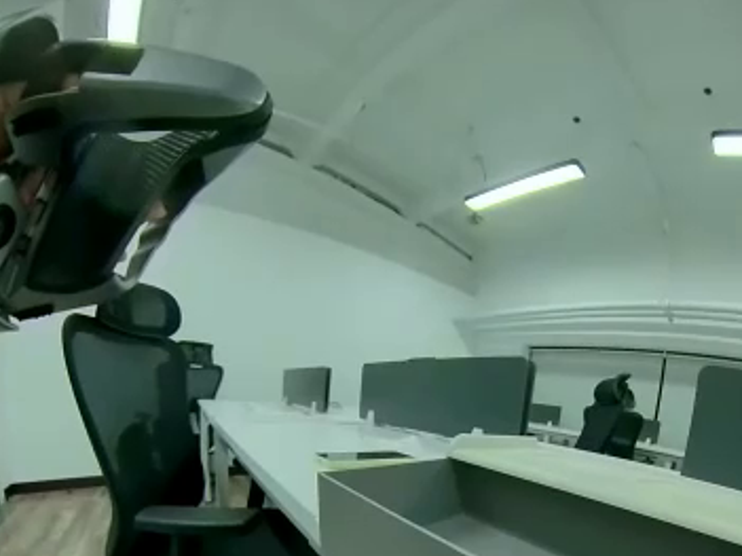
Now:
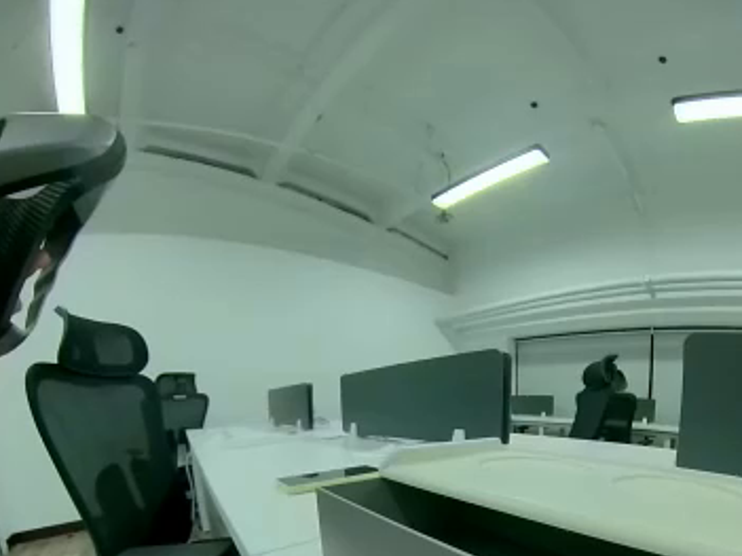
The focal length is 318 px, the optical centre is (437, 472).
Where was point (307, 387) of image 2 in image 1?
[326, 371]
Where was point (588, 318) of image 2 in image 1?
[604, 335]
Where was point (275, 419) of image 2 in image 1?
[288, 399]
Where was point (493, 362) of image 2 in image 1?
[519, 367]
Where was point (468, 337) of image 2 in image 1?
[484, 339]
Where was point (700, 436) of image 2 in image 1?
[704, 460]
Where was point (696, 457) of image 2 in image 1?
[698, 477]
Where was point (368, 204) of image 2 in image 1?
[401, 197]
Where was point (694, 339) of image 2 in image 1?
[707, 368]
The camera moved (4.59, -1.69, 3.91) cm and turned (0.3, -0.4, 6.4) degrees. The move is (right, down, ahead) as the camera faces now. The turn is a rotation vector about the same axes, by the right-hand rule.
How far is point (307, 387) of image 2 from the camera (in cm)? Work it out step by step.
Match in image 1: (326, 371)
Lens distortion: too large to triangulate
Depth ~ 161.7 cm
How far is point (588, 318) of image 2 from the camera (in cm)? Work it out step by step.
Match in image 1: (604, 335)
Lens distortion: too large to triangulate
Depth ~ 322.1 cm
